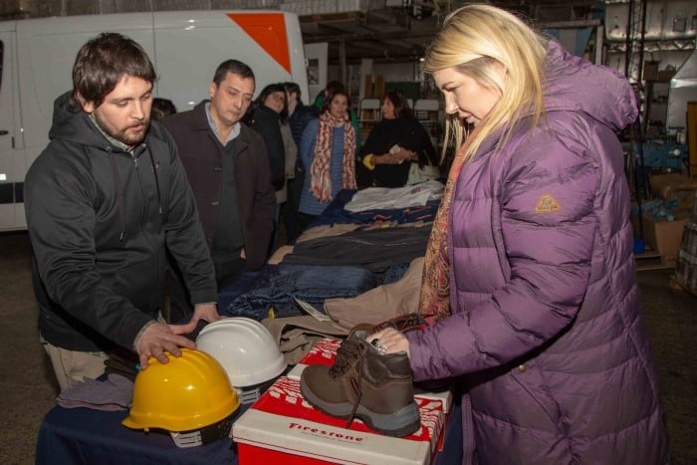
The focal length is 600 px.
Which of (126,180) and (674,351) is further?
(674,351)

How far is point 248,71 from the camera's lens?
3.28 m

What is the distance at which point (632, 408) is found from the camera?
142cm

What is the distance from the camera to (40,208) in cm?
179

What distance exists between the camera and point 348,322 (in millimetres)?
2197

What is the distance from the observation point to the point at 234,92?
3186 millimetres

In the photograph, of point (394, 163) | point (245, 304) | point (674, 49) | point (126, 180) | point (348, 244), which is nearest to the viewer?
point (126, 180)

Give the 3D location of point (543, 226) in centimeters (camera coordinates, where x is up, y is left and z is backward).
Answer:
(1, -38, -118)

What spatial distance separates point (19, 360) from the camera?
14.3 feet

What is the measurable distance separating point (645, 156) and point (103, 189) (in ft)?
27.5

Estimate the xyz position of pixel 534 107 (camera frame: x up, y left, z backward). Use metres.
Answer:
(0.27, -0.39, -1.27)

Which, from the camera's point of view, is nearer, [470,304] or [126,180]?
[470,304]

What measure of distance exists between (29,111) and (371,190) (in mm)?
4236

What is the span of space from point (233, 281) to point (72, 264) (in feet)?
5.00

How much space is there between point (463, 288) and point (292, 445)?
529 millimetres

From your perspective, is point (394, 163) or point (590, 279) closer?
point (590, 279)

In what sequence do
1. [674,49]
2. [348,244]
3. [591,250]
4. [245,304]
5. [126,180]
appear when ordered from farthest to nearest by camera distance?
[674,49] → [348,244] → [245,304] → [126,180] → [591,250]

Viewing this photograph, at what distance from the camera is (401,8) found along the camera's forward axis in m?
10.4

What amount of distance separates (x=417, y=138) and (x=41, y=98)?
13.5ft

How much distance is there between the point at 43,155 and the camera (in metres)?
1.87

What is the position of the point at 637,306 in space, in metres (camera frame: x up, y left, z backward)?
(-0.18, -0.70, -1.46)

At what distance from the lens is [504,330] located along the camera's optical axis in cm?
124

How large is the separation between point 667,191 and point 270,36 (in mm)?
4638
